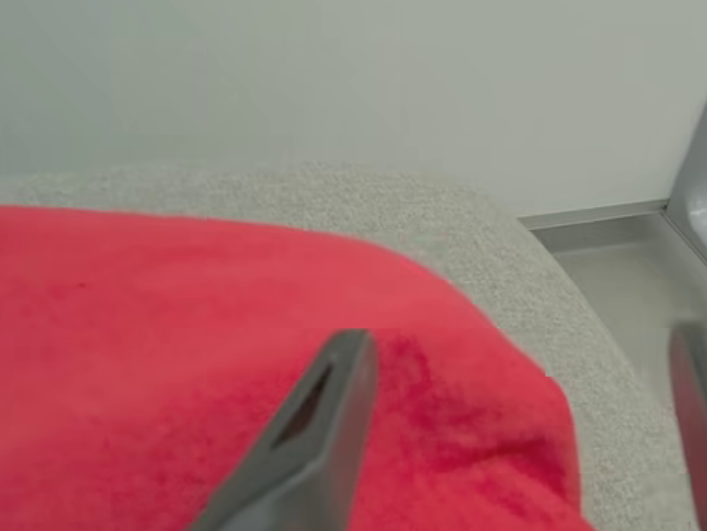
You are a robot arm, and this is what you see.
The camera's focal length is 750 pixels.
Estimate the camera's range to the spot at (165,61). Measure in inches.
=> 22.7 inches
Depth to the spot at (260,522), please. Measure in inches.
=> 3.0 inches
Range to the spot at (15,141)? Measure in inches.
=> 23.2 inches
Now find how far the spot at (339,32) is from the spot at (260,522). Measure in inches.
=> 21.9 inches
I'd like the distance from the camera to the spot at (339,32). Measure in inches.
=> 23.4 inches
Say the depth of the spot at (562,354). Measure in inches.
=> 10.3 inches
Does the spot at (15,24) or the spot at (345,136) sit farther from the camera?
=> The spot at (345,136)
